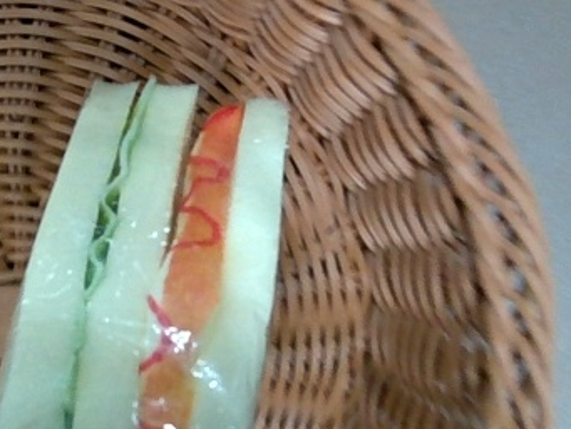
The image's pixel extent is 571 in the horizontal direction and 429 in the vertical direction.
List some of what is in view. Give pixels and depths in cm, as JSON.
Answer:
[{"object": "sandwich", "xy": [149, 320], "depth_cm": 11.1}]

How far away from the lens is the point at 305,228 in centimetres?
20.9

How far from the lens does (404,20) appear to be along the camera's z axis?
0.159 metres

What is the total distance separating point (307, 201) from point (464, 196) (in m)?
0.053

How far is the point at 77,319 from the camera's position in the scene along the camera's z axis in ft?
0.363

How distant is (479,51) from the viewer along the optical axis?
0.208m

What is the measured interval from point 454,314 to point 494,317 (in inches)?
0.46

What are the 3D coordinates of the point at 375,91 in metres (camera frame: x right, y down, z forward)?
(0.023, -0.033, 0.173)

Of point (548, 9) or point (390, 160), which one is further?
point (548, 9)

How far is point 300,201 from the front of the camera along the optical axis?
0.677 ft

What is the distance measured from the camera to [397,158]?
0.180m

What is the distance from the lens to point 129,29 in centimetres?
19.2

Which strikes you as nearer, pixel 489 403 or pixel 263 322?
pixel 263 322

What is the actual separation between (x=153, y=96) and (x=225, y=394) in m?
0.062

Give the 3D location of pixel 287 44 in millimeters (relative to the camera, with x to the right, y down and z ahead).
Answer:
(0, -48, 181)

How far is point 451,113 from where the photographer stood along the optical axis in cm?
16.3

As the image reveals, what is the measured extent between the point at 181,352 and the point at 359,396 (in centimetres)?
11.7

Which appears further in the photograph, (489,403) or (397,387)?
(397,387)
